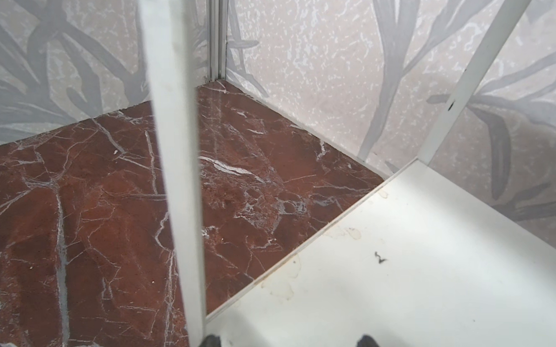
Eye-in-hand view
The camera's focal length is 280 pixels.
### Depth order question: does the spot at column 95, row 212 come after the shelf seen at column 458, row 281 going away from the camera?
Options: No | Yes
Yes

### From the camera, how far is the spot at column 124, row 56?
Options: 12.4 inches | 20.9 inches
20.9 inches

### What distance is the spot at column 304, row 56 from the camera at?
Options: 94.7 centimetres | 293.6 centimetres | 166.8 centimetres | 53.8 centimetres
53.8 centimetres

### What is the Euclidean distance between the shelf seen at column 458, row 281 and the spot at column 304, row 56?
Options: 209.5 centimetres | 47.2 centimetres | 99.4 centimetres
47.2 centimetres

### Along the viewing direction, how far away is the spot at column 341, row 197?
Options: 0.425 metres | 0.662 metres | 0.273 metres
0.425 metres

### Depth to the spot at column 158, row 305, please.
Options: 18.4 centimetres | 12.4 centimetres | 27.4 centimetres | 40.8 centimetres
27.4 centimetres

